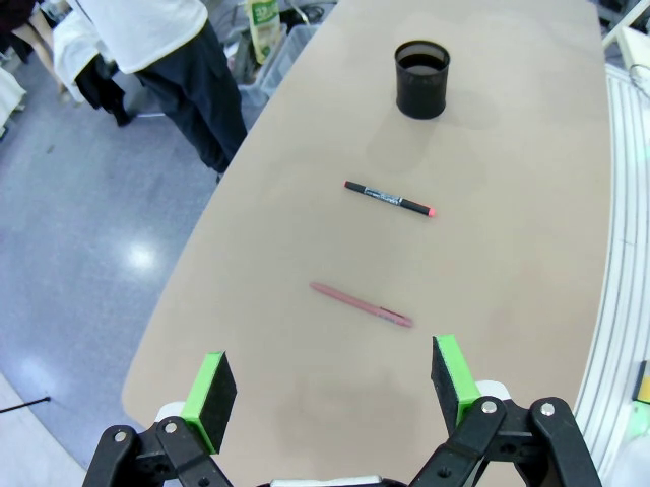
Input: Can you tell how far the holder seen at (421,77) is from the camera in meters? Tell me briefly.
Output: The distance between the lens and the holder seen at (421,77) is 0.47 m.
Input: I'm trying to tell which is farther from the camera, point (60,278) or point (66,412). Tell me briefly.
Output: Between point (66,412) and point (60,278), the one that lies farther from the camera is point (60,278).
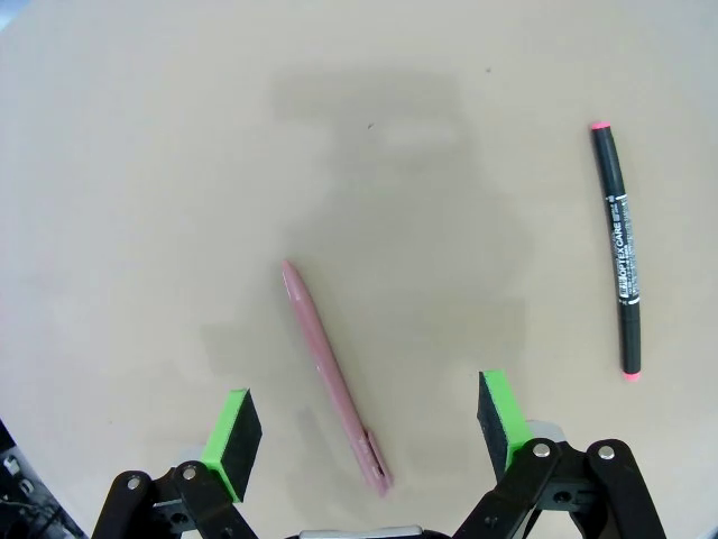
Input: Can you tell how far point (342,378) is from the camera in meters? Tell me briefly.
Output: The distance between the lens and point (342,378) is 0.19 m.
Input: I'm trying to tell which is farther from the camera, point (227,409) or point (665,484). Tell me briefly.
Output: Between point (665,484) and point (227,409), the one that lies farther from the camera is point (665,484).
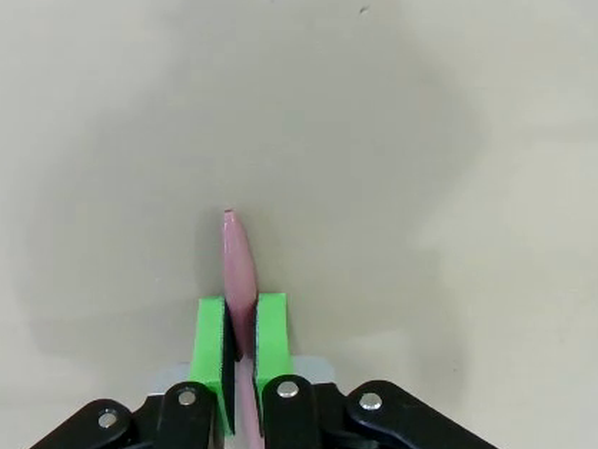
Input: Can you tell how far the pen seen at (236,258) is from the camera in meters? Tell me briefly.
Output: The distance between the lens and the pen seen at (236,258) is 0.15 m.
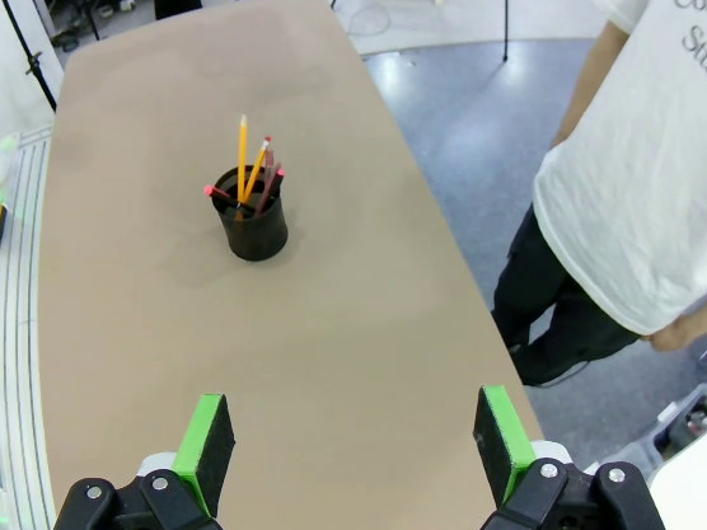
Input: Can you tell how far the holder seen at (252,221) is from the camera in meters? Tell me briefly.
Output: The distance between the lens and the holder seen at (252,221) is 0.52 m.
